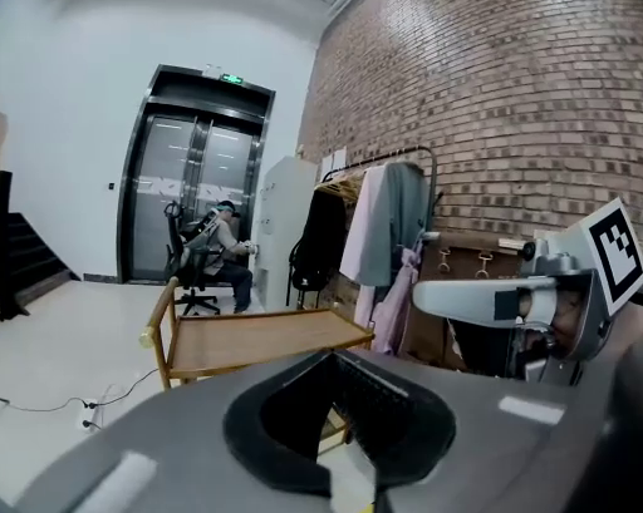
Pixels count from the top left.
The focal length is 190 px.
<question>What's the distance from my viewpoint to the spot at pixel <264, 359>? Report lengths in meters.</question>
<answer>0.456 meters.</answer>
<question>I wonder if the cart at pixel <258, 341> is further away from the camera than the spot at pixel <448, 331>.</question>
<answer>Yep.</answer>
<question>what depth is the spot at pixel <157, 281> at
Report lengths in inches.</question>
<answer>92.7 inches.</answer>
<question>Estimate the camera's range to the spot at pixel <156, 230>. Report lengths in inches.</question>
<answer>89.9 inches.</answer>
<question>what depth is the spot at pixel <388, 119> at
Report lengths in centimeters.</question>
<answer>128.6 centimeters.</answer>
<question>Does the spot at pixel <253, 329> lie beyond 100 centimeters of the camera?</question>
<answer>Nope.</answer>
